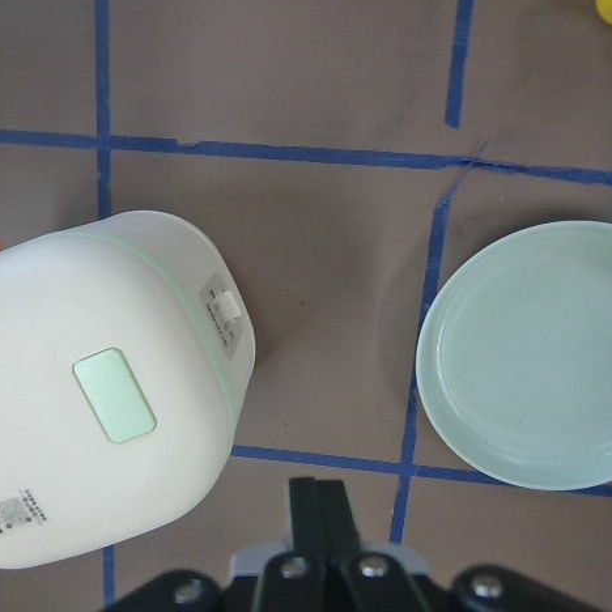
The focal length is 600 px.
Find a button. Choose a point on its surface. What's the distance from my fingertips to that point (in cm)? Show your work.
Where the fingertips would meet: at (316, 521), depth ≈ 16.0 cm
Button: at (103, 375), depth ≈ 28.1 cm
Ahead = object depth − fingertip depth = 28.1 − 16.0 = 12.1 cm
Right of the fingertips ≈ -9.1 cm
Down from the fingertips ≈ -2.2 cm
Total distance = √(ahead² + right² + down²) = √(12.1² + (-9.1)² + (-2.2)²) = 15.3 cm
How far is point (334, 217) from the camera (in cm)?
43.5
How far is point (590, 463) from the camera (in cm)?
44.5
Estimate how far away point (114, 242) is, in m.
0.29
